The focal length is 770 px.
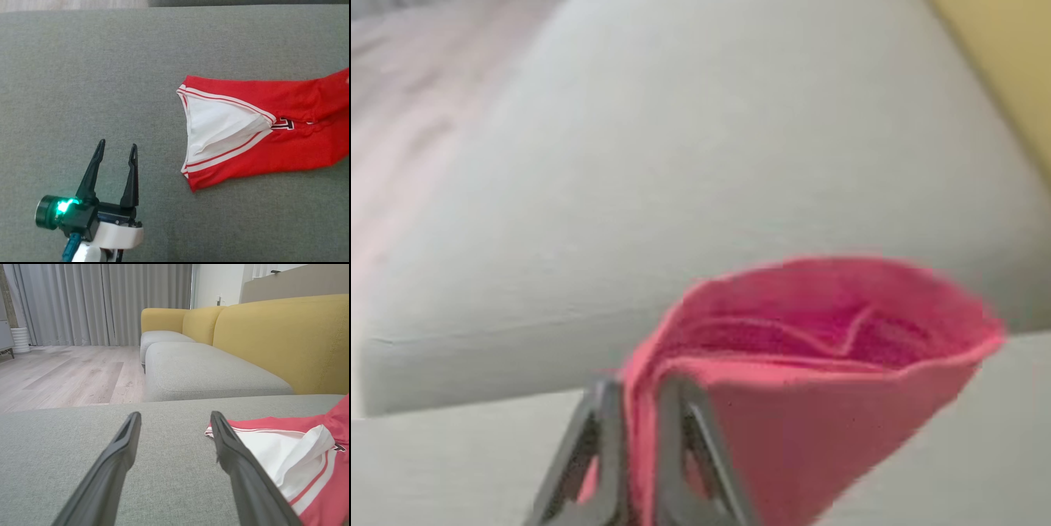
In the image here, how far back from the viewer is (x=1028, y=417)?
34.0 cm

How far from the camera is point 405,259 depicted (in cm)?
64.7

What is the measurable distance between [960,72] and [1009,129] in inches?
4.21

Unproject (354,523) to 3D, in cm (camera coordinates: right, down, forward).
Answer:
(-16.7, 12.5, 34.8)

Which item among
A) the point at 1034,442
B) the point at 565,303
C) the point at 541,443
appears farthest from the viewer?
the point at 565,303

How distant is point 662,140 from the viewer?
682mm

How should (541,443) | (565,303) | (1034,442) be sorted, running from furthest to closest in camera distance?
(565,303)
(541,443)
(1034,442)

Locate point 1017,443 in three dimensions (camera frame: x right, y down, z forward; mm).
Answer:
(131, 76, 325)

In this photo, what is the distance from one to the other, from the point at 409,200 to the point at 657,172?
46.55 inches

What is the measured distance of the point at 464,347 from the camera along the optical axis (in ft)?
1.822

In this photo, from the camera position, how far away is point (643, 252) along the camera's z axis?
0.563 meters

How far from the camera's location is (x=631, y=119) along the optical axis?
2.425 feet

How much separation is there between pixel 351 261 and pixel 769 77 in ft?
3.449

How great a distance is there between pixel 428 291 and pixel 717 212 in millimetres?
235

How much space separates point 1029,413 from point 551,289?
1.109 ft

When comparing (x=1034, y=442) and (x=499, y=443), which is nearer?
(x=1034, y=442)

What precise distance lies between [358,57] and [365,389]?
271.2 centimetres

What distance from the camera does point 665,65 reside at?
2.777 feet

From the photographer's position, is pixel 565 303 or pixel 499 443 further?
pixel 565 303

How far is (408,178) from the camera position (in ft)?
5.797

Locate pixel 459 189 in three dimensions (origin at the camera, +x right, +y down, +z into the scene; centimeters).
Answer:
(-22.8, -6.9, 71.8)

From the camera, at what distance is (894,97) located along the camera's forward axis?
0.686 metres
